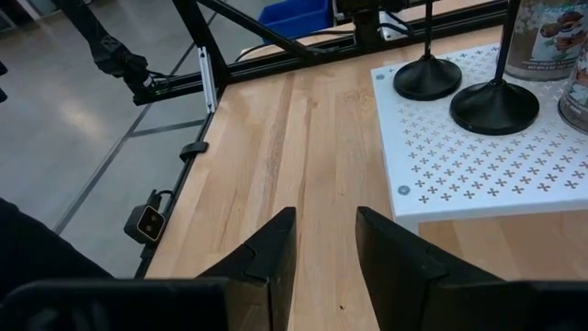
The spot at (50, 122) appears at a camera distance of 326.4 cm.
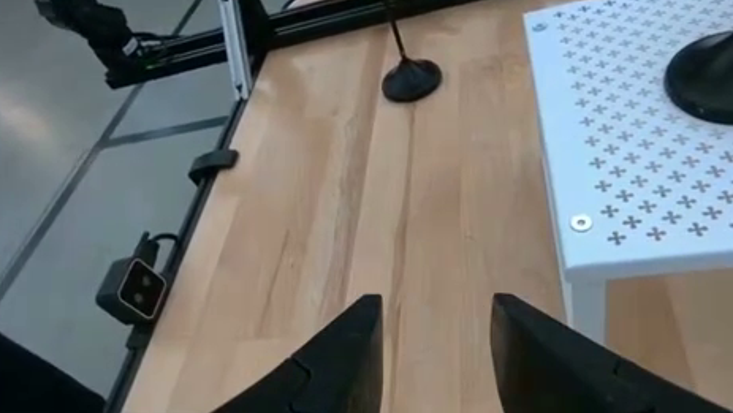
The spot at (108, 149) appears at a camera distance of 259.8 cm.
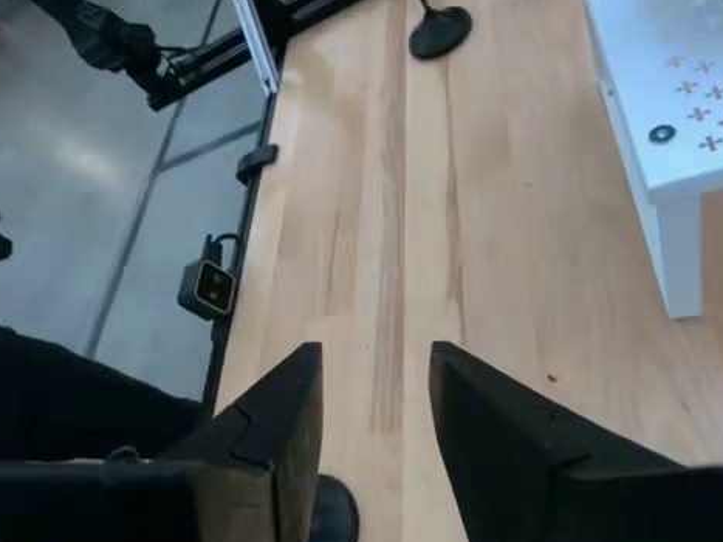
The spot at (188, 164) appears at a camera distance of 254.7 cm.
